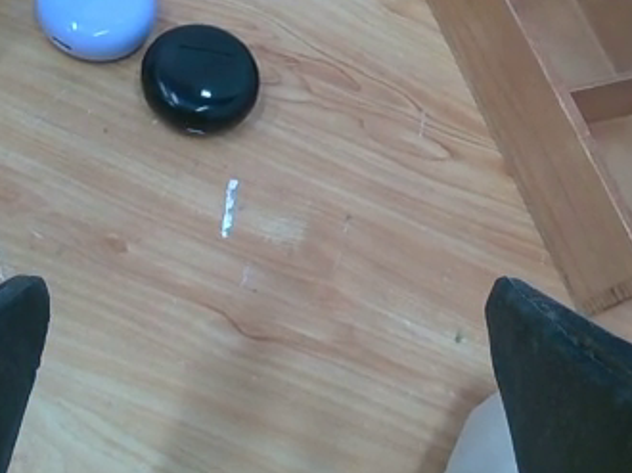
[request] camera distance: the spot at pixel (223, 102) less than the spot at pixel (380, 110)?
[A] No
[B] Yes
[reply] B
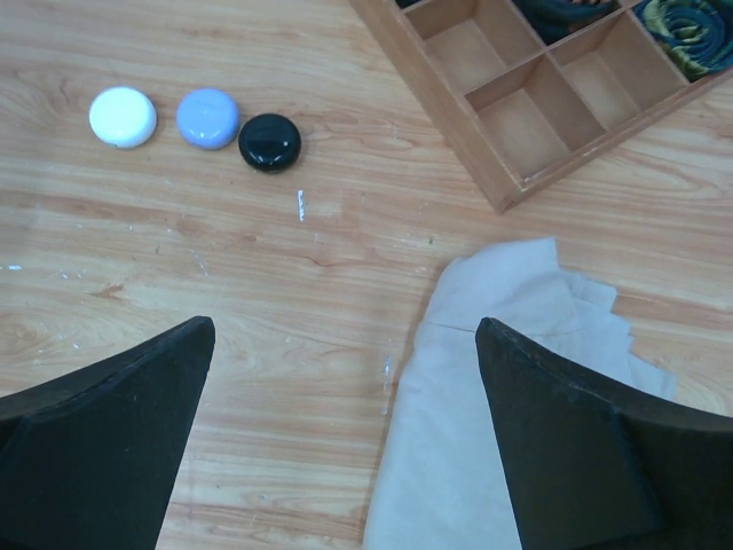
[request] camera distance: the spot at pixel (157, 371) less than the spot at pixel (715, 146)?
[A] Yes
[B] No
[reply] A
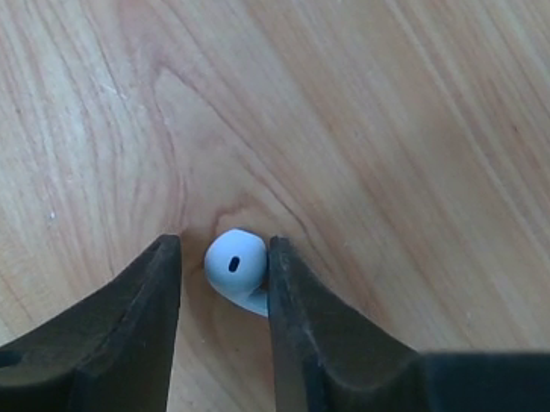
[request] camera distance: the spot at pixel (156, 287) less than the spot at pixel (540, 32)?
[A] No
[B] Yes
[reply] B
